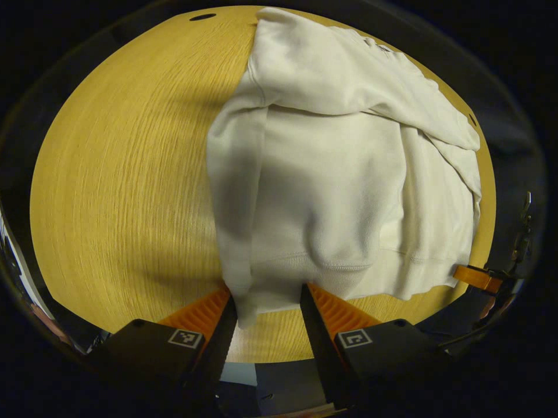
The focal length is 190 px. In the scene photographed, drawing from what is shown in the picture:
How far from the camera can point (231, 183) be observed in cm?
11.3

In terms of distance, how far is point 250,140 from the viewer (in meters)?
0.109

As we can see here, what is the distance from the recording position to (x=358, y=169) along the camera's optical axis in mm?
125

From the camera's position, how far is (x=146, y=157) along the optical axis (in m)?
0.115

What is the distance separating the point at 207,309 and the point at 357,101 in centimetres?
18.4

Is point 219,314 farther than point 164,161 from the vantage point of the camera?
No

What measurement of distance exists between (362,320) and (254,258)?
83 millimetres

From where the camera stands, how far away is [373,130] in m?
0.124

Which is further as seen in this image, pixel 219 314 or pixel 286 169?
pixel 286 169

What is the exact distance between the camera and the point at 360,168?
12.5 cm

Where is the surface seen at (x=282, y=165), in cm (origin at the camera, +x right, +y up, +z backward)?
(0.3, 3.2, -11.6)

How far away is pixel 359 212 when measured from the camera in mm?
127

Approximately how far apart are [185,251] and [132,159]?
0.323 ft

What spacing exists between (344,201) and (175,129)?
0.143 metres

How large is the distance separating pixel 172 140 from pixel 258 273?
5.19 inches

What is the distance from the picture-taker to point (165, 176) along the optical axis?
12.0cm

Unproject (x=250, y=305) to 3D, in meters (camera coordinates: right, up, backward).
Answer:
(-0.021, -0.083, -0.122)

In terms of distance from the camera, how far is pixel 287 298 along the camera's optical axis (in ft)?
0.424

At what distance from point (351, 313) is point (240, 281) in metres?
0.076

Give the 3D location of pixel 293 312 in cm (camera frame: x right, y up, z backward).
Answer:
(1.4, -10.4, -14.1)
